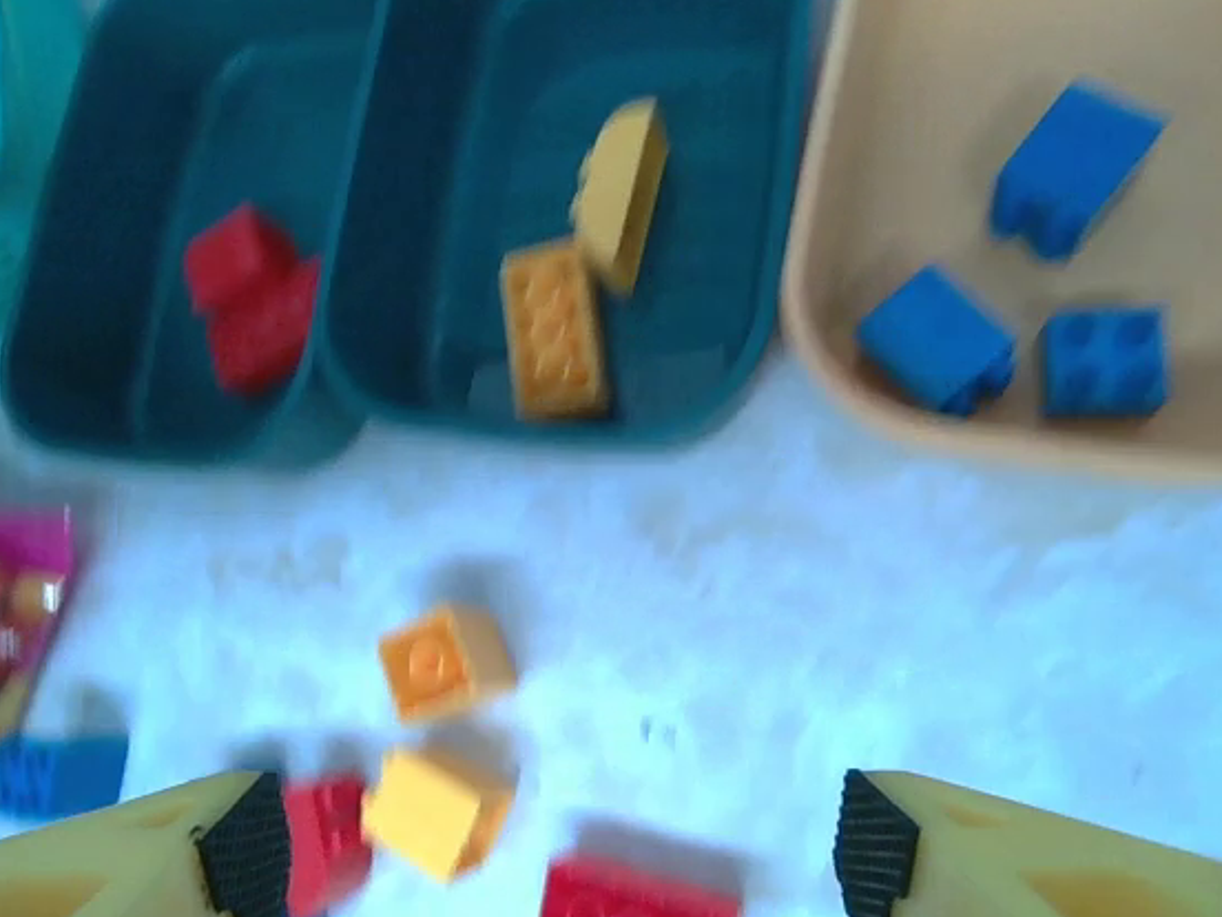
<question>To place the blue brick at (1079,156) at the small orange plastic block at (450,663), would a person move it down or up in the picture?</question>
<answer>down</answer>
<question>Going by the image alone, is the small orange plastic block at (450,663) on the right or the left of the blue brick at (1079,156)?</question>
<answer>left</answer>
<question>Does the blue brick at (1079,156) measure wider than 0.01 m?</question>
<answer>yes</answer>
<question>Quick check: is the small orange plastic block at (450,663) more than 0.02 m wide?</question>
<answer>yes</answer>
